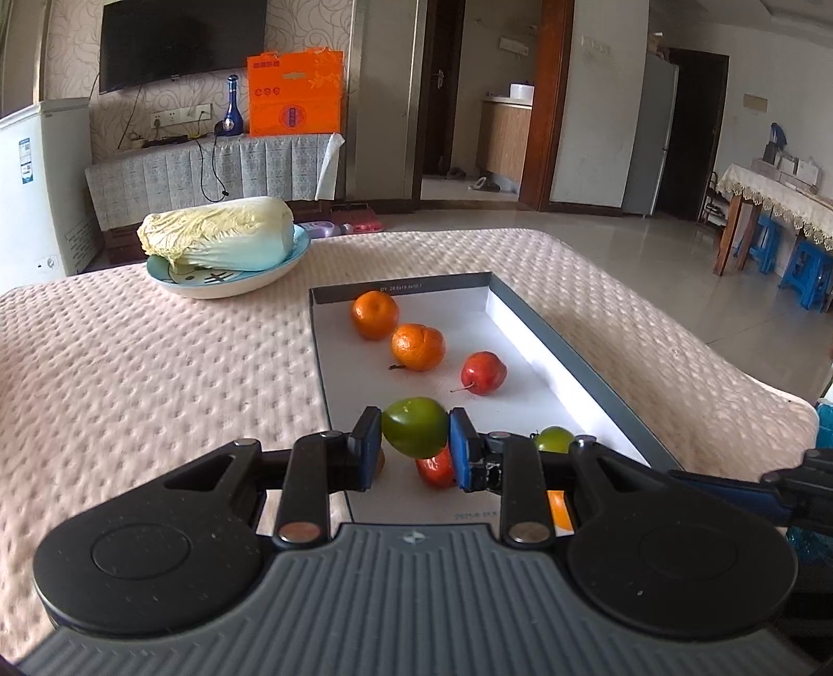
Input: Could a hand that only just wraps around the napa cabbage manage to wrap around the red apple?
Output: yes
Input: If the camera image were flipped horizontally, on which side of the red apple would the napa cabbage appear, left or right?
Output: right
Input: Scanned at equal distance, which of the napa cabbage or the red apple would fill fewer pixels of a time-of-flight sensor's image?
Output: the red apple
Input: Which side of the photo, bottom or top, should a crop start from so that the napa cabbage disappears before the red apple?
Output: top
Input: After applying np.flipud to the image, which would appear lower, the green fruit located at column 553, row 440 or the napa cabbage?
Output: the napa cabbage
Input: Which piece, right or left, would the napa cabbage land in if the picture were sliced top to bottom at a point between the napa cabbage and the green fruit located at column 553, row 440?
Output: left
